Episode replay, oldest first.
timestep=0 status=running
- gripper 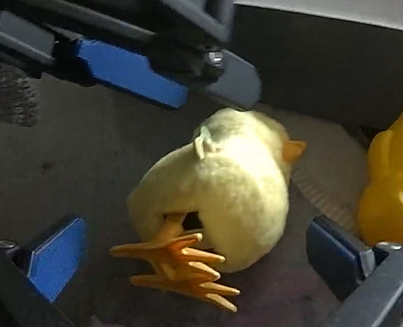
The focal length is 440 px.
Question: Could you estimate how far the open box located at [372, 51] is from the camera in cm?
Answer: 20.9

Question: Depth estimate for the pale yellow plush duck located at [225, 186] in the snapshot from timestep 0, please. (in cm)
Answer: 16.0

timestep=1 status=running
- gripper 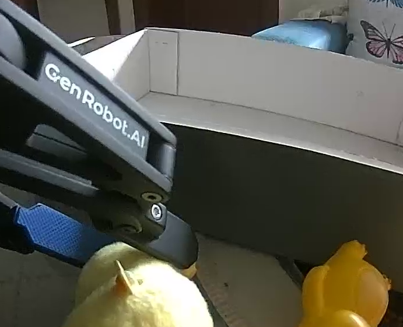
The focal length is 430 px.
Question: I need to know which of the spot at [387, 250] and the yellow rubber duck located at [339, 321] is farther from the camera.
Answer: spot at [387, 250]

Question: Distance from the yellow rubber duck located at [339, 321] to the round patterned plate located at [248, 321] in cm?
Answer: 5.2

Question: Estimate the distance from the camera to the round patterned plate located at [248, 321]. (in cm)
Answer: 20.2

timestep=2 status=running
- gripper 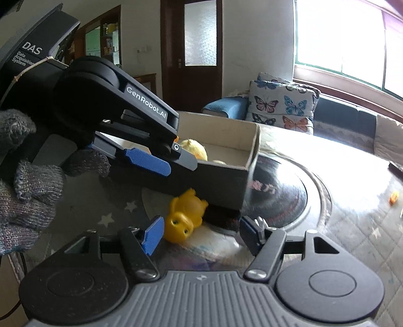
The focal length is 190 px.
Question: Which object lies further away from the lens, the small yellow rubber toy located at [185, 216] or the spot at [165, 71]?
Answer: spot at [165, 71]

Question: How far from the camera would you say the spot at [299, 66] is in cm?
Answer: 184.3

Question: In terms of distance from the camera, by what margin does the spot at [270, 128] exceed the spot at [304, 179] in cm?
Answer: 23.3

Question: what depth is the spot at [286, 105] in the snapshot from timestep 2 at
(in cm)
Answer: 139.3

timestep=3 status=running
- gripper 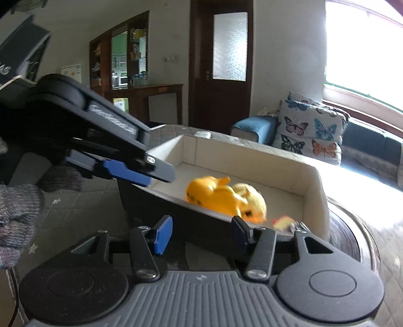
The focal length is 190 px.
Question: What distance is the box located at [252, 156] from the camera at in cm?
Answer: 34.1

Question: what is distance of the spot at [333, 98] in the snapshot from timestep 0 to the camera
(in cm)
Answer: 24.5

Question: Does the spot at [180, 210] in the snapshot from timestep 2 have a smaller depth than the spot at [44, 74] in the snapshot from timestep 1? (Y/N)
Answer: N

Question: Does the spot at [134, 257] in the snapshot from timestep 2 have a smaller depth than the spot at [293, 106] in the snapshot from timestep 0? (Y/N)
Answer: Y

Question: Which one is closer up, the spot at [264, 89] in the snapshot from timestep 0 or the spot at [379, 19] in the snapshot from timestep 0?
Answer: spot at [264, 89] in the snapshot from timestep 0

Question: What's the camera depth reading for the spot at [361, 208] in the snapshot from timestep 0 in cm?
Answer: 19.7

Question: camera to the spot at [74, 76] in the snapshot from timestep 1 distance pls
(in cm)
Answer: 9.6

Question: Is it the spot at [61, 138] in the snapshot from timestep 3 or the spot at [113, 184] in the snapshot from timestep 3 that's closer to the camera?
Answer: spot at [61, 138] in the snapshot from timestep 3

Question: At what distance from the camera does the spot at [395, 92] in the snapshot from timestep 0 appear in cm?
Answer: 22.2

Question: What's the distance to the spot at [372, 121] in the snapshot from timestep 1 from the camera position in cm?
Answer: 37.0

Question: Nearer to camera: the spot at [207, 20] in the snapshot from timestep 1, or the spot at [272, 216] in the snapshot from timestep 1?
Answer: spot at [272, 216] in the snapshot from timestep 1

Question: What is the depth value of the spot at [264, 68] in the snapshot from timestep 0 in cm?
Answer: 25.1

